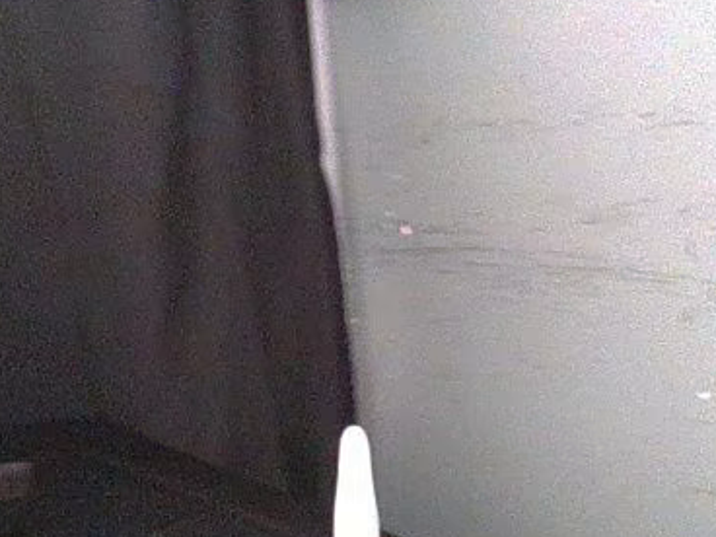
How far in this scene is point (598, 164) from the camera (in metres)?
0.716

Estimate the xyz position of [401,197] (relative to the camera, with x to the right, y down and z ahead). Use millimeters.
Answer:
(48, -78, 869)

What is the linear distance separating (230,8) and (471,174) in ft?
1.071

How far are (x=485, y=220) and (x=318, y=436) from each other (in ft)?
1.109

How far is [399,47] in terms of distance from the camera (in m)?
0.836

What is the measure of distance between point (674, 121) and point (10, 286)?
0.662 metres

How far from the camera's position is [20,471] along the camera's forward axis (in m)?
0.400

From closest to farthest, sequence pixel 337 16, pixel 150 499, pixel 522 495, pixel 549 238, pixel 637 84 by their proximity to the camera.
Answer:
pixel 150 499 < pixel 637 84 < pixel 549 238 < pixel 522 495 < pixel 337 16

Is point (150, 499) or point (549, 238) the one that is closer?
point (150, 499)

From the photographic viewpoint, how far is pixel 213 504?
1.998 ft

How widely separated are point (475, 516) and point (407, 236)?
12.95 inches

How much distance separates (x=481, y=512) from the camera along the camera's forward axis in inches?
34.07

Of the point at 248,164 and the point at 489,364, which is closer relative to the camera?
the point at 489,364

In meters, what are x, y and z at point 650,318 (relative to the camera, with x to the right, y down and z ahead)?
(0.263, 0.046, 0.707)

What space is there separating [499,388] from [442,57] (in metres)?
0.350

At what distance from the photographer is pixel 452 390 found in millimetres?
866

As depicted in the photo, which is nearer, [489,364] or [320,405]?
[489,364]

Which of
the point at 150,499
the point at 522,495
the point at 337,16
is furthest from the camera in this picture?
the point at 337,16

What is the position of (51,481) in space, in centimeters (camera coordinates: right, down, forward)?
(-28.2, 19.6, 67.7)

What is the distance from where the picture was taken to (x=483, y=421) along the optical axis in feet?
2.769

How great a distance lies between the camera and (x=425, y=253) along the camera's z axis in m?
0.861

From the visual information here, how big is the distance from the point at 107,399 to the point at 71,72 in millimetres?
366

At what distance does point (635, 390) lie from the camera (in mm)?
726
